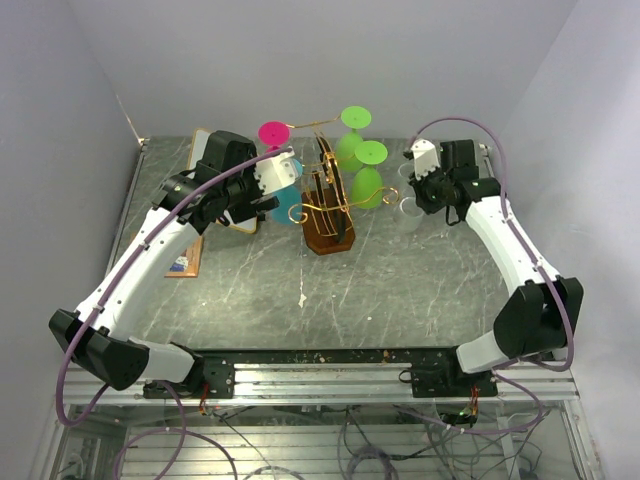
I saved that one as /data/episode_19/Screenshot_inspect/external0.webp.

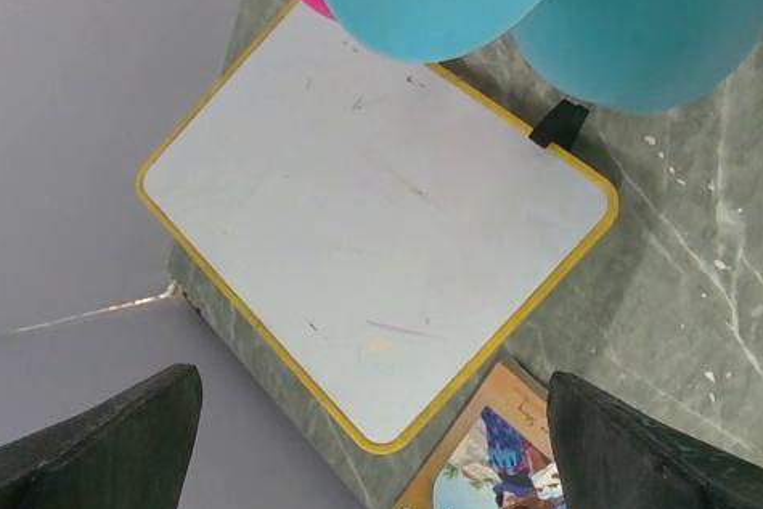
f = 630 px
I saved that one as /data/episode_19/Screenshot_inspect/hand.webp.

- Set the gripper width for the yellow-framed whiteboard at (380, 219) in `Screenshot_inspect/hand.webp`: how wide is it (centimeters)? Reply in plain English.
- Probably around 20.9 cm.
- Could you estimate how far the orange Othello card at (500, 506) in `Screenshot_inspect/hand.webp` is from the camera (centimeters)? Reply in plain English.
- 48.2 cm, roughly.
